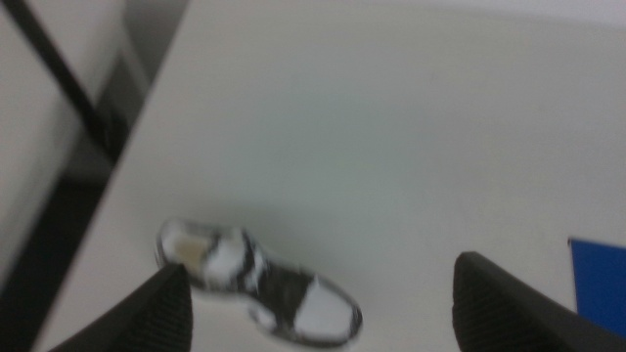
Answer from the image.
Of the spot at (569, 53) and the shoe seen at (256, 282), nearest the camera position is the shoe seen at (256, 282).
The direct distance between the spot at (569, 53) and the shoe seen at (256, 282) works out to 16.7 inches.
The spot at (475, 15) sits 20.1 inches from the camera.
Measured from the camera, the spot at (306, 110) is 17.0 inches away.
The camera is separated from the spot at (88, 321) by 13.0 inches.
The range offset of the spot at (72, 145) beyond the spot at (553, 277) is 4.0 inches.
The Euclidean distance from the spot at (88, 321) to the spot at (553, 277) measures 14.3 inches.
